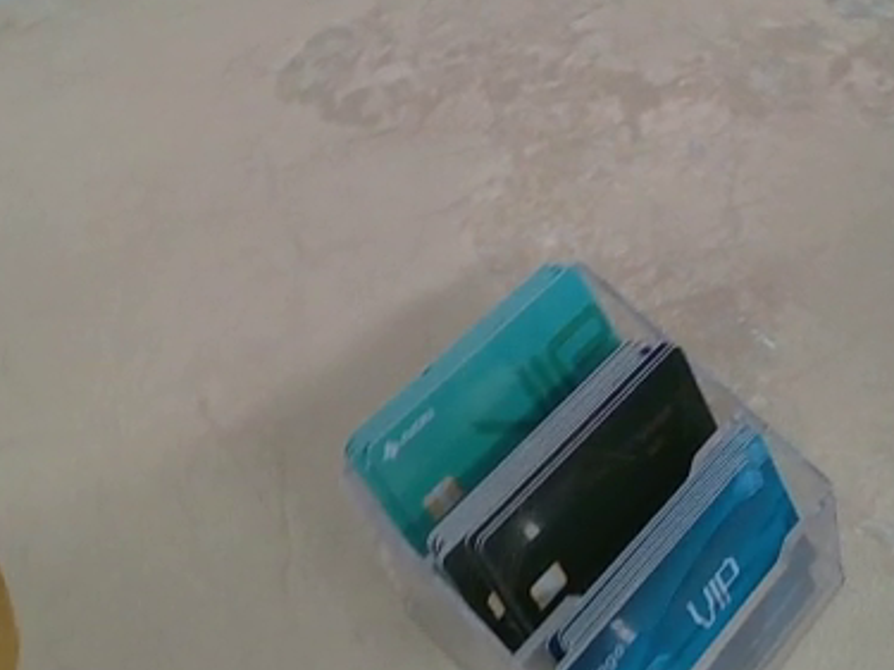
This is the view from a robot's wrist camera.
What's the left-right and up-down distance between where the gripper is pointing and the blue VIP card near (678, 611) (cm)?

right by 6.0, then down by 13.1

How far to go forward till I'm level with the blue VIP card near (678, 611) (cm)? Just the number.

11.6

